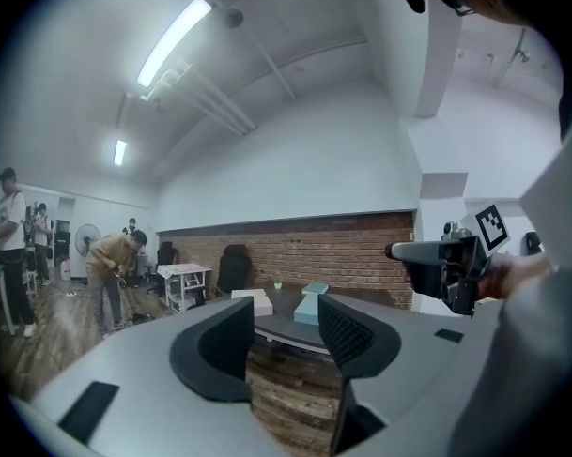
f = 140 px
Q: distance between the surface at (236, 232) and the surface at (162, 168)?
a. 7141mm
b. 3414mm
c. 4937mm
b
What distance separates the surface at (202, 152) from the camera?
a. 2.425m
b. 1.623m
a
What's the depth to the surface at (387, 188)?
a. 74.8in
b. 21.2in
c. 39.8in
c
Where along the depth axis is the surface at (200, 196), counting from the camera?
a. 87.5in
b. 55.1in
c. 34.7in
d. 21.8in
a
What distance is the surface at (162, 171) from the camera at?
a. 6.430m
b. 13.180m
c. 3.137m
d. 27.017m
c
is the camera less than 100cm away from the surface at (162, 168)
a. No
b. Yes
a
